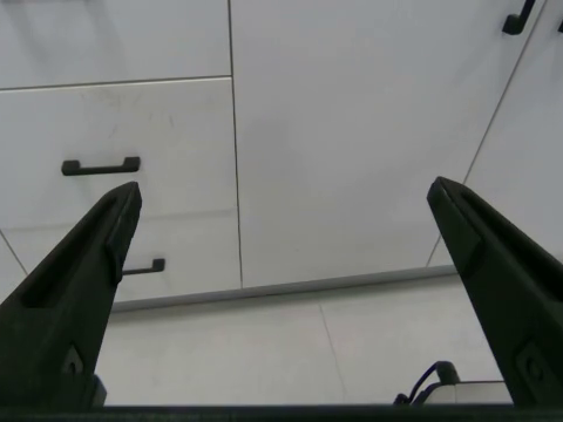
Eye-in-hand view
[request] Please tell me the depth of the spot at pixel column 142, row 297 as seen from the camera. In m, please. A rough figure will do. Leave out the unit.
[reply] 0.70
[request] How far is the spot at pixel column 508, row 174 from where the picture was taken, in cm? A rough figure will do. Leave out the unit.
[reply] 69
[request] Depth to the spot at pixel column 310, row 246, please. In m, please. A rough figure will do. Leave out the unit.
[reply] 0.71
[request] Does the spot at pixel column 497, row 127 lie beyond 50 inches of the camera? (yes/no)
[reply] No
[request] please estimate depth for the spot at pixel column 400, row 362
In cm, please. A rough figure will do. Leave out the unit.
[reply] 77
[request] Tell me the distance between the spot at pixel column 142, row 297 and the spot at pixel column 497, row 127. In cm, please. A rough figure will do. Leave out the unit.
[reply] 68
